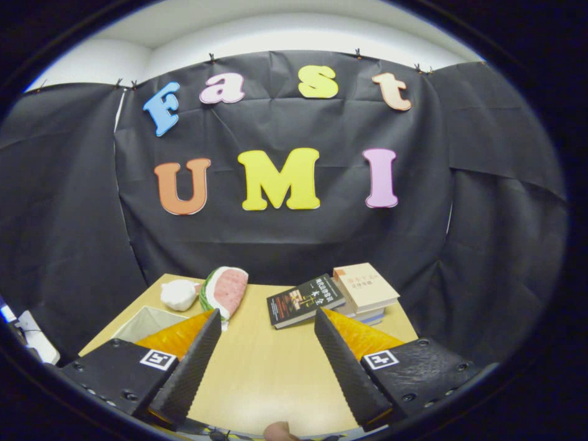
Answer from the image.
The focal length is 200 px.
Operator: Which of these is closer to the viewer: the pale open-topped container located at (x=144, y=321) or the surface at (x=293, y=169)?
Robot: The pale open-topped container located at (x=144, y=321).
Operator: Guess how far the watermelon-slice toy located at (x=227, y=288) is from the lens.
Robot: Roughly 66.6 centimetres.
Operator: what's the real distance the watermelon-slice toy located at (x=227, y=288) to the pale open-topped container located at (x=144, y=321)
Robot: Roughly 34.5 centimetres.
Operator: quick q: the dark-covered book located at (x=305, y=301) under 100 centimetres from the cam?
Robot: Yes.
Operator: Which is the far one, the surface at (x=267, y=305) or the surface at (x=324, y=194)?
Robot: The surface at (x=324, y=194).
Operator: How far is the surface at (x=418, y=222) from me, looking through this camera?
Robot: Roughly 87.0 centimetres.
